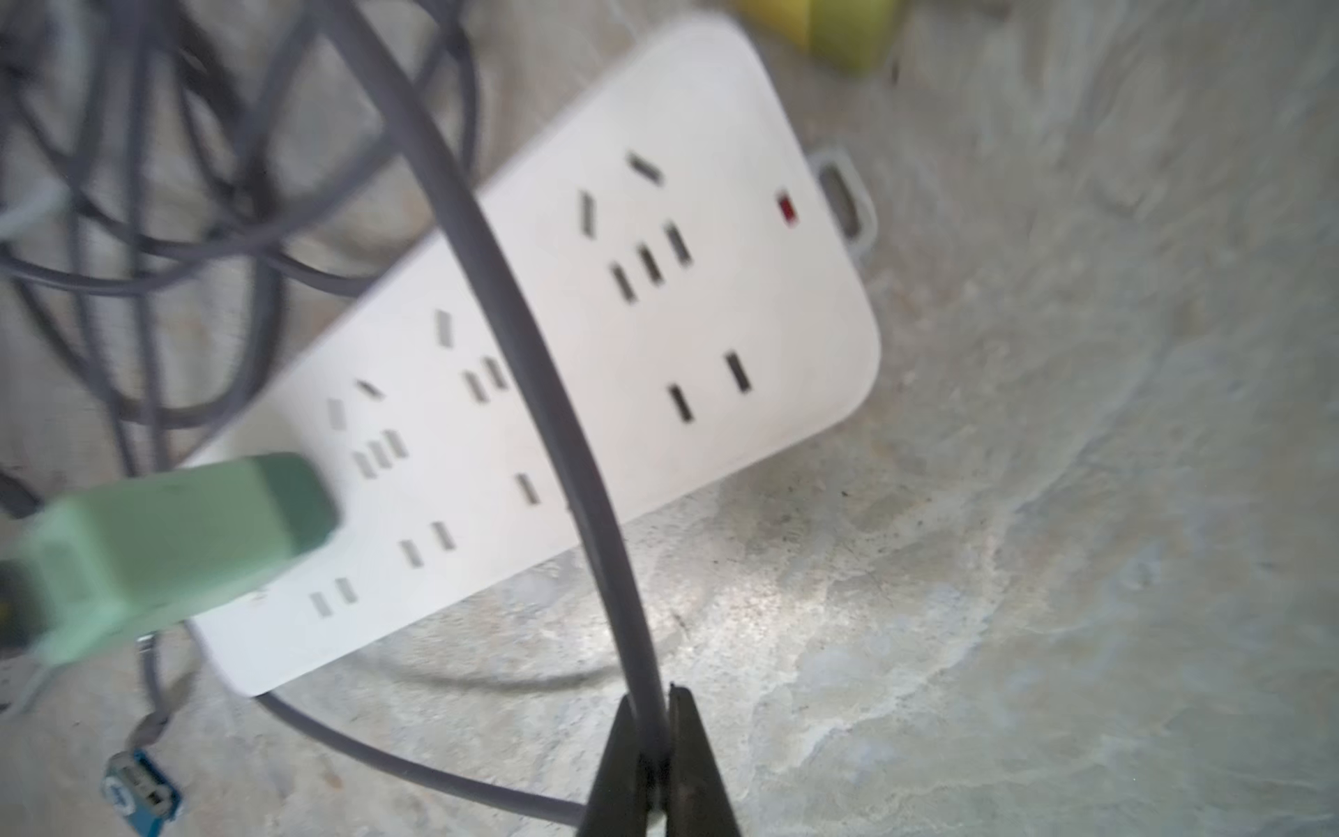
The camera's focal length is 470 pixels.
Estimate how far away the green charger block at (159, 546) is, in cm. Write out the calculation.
True size ≈ 3.2 cm
Edges: (136, 479), (185, 619)
Size in the image = √((185 - 136)² + (619 - 479)²) = 148 px
Distance from the camera = focal length × true size / size in the image = 470 × 3.2 / 148 = 10.2 cm
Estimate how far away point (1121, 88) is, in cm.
8.8
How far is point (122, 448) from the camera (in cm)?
19.4
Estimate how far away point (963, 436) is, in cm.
10.8
